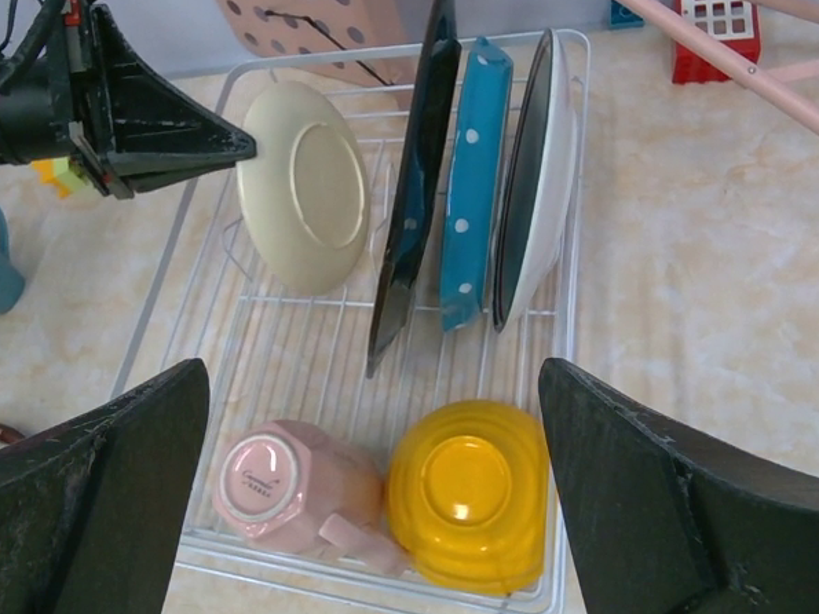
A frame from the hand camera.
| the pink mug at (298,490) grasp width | 7 centimeters |
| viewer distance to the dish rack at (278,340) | 53 centimeters |
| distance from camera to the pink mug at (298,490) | 32 centimeters |
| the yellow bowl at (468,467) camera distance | 36 centimeters |
